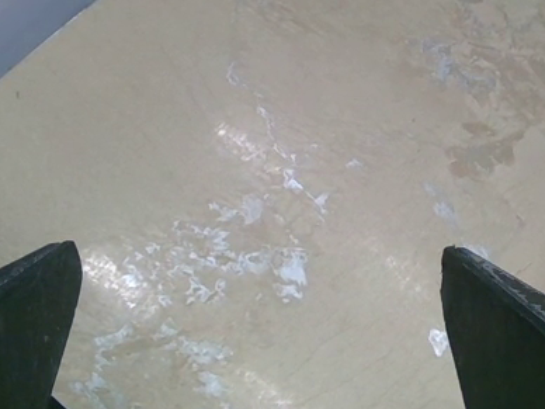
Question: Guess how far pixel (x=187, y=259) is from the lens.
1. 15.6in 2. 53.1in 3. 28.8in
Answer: 1

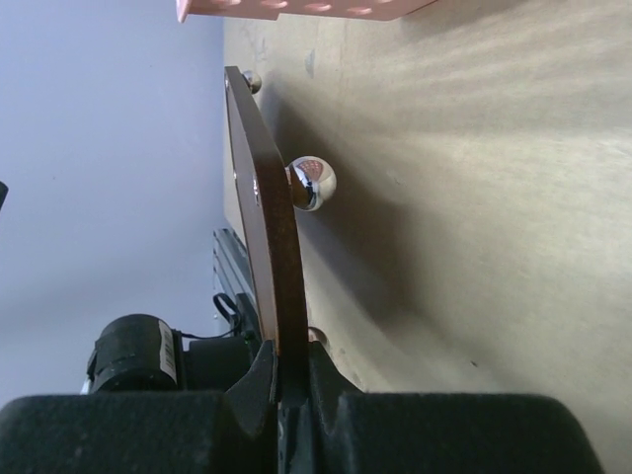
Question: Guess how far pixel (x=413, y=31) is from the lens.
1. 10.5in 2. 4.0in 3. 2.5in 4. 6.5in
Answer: 4

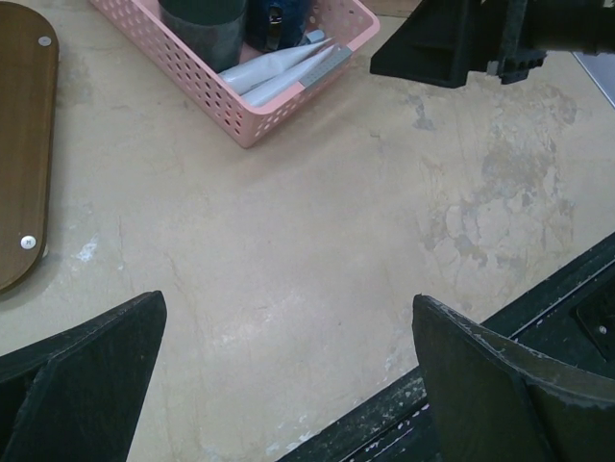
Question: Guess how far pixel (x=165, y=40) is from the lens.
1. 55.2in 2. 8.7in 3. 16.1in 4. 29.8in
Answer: 3

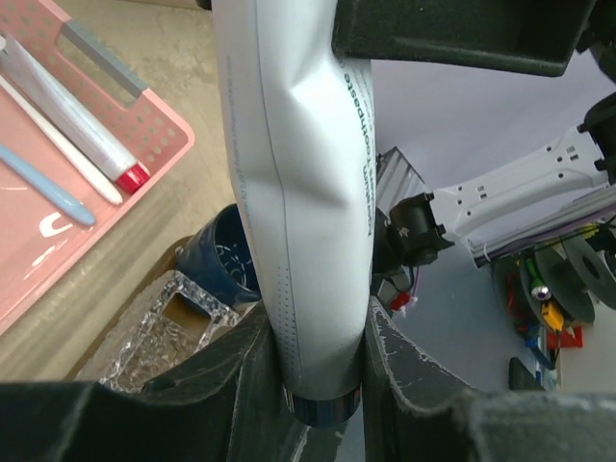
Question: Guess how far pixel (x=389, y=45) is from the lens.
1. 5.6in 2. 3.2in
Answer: 2

